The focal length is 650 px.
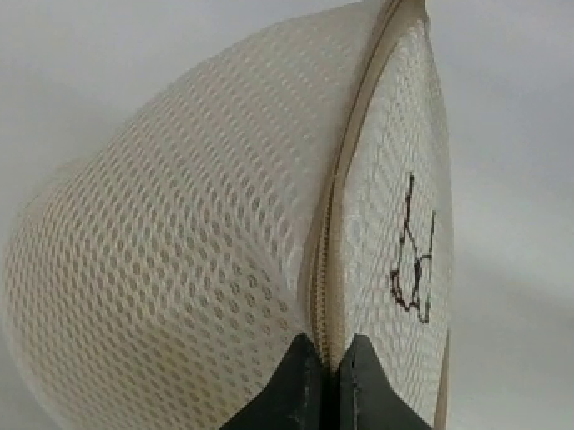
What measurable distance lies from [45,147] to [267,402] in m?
0.291

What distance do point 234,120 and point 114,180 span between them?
0.041 meters

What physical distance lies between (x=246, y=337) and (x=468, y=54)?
362 mm

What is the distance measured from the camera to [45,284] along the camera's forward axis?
7.95 inches

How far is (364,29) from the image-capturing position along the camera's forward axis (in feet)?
0.613

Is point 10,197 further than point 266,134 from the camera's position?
Yes

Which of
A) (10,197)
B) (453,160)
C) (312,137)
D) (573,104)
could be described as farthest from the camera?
(573,104)

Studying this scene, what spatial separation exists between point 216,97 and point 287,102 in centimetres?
2.5

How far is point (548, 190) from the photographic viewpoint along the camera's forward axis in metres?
0.410

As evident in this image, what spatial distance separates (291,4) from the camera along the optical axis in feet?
1.456

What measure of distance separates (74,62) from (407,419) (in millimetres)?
345

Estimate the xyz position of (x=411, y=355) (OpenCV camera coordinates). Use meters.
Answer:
(0.033, 0.037, 0.169)

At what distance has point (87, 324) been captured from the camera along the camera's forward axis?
7.36 inches

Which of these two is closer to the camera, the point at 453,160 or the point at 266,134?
the point at 266,134

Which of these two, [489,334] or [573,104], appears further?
[573,104]

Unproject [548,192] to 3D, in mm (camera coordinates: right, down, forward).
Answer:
(167, -14, 409)

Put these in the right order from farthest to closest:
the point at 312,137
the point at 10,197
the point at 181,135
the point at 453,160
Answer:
the point at 453,160 → the point at 10,197 → the point at 181,135 → the point at 312,137

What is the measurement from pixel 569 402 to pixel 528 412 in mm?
28

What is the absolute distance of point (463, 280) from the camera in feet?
1.197

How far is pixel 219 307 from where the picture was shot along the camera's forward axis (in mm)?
155

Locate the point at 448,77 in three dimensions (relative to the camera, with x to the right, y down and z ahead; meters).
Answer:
(0.108, -0.092, 0.440)

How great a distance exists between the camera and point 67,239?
19.8cm

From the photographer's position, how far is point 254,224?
5.99 inches
